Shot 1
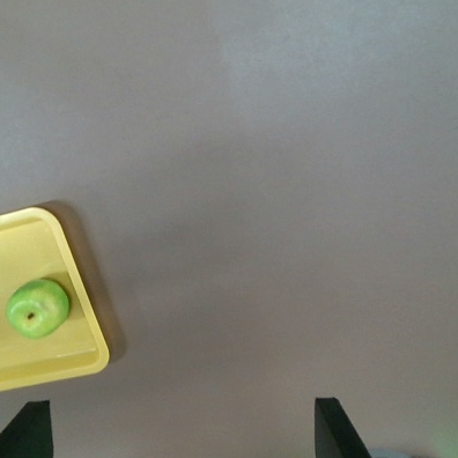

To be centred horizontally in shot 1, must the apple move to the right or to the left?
right
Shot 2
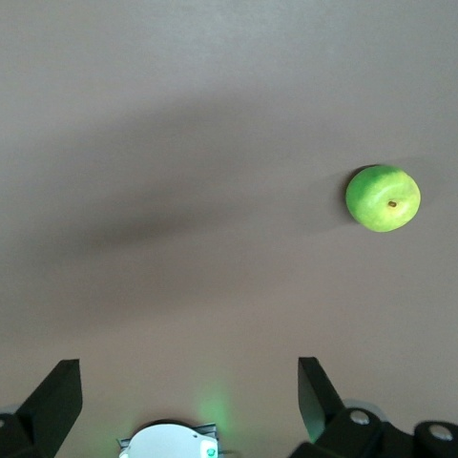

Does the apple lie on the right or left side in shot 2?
right
